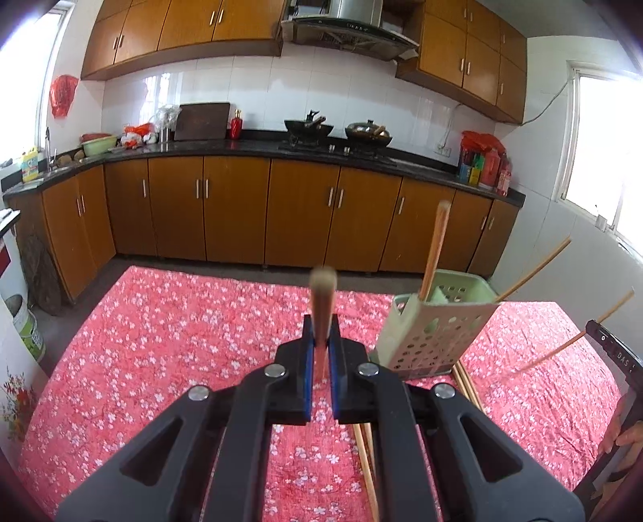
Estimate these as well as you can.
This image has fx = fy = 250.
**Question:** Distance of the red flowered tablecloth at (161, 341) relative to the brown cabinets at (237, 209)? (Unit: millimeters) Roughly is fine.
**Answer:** 1195

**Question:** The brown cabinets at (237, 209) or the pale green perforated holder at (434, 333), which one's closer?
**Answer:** pale green perforated holder

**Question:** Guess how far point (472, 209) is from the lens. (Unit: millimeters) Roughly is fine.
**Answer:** 1533

